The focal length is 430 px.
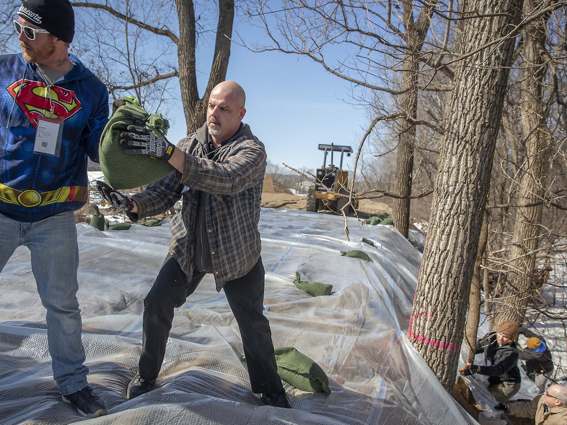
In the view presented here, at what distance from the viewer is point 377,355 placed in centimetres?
325

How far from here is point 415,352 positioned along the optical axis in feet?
10.6

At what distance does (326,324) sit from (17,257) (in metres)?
3.11

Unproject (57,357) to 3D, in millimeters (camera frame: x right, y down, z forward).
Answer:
(-1014, 650, 1942)

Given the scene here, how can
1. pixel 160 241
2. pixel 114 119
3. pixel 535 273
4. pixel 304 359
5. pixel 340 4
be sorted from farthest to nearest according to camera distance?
pixel 535 273 → pixel 160 241 → pixel 340 4 → pixel 304 359 → pixel 114 119

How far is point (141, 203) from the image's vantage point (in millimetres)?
2159

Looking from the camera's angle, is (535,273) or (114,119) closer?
(114,119)

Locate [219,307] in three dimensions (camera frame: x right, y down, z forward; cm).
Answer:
(-57, 85, 385)

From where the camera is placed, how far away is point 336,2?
3.56 metres

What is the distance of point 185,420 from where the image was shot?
1841mm

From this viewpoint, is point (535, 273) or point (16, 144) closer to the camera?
point (16, 144)

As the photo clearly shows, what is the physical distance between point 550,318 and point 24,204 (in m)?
4.46

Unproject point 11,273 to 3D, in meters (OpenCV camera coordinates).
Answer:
(-2.40, 0.54, 3.82)

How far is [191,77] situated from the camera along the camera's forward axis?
320 inches

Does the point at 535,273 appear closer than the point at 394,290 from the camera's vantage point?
No

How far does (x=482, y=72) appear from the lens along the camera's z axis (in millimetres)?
3089

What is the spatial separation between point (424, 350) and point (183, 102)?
21.4 feet

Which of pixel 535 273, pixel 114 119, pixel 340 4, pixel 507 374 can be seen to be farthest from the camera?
pixel 535 273

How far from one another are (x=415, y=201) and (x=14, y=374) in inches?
863

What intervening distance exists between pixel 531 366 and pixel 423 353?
268 cm

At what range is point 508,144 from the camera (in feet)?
25.9

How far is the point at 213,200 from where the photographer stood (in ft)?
7.28

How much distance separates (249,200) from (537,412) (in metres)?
3.24
